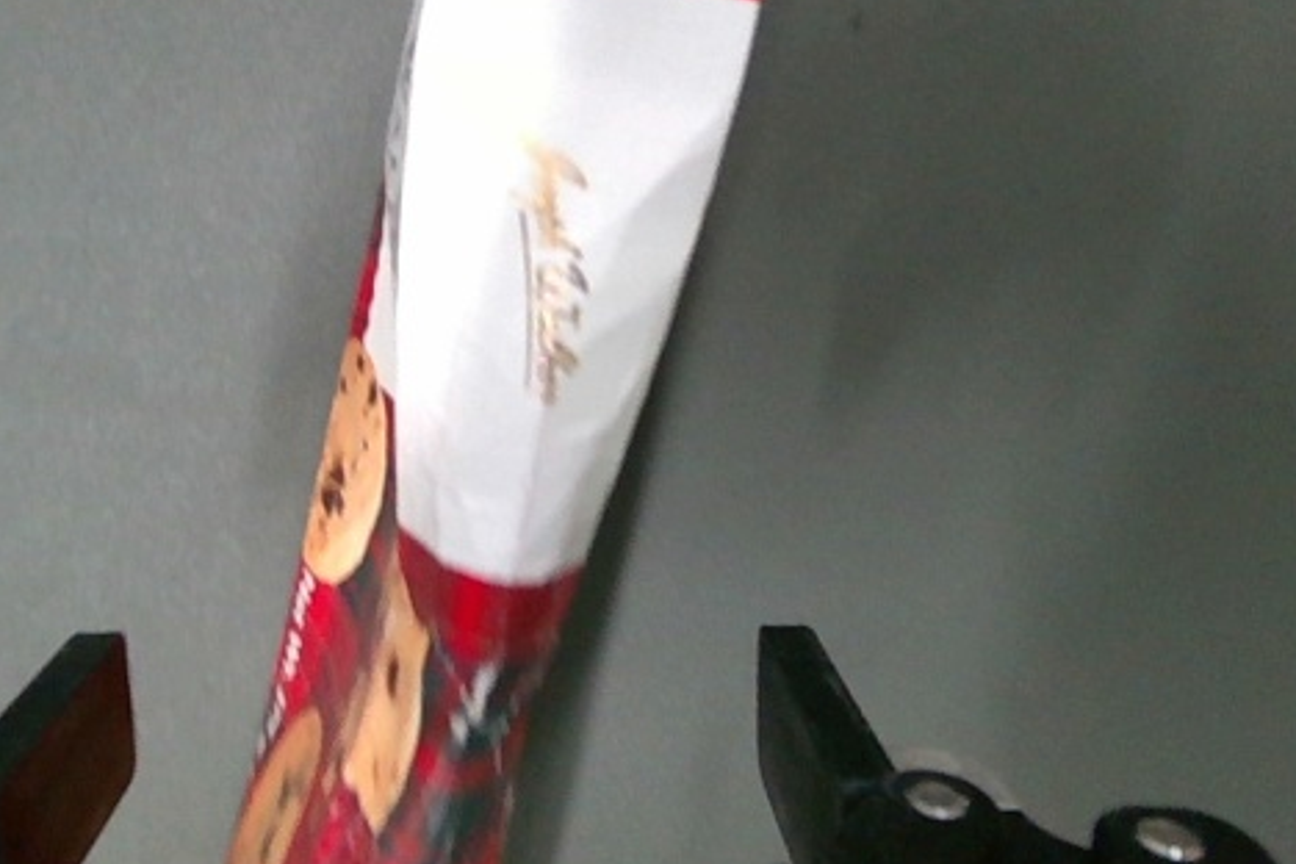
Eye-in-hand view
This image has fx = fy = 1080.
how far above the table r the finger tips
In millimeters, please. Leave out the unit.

54

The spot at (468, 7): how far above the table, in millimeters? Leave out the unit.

92

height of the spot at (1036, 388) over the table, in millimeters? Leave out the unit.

0

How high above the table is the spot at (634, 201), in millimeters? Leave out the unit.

96

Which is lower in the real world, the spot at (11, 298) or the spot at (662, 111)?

spot at (11, 298)

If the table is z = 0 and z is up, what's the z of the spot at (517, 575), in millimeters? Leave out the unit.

94

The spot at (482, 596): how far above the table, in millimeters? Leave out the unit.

94

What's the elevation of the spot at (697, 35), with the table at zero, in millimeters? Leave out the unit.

96

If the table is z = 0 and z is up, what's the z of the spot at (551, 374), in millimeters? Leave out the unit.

96

